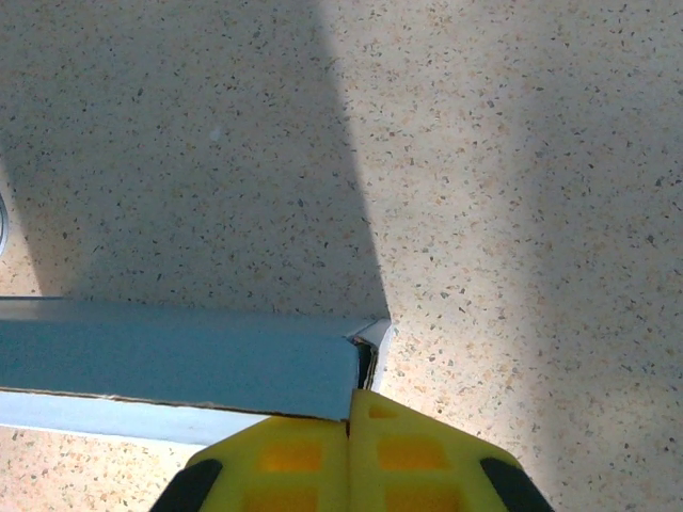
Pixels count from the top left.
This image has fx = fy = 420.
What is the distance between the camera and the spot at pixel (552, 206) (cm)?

23

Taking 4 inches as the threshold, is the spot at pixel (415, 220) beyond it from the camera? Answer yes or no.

yes

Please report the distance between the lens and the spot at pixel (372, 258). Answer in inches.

9

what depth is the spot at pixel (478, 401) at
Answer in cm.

22

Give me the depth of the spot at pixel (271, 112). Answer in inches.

10

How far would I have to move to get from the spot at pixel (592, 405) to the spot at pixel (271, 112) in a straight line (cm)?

24

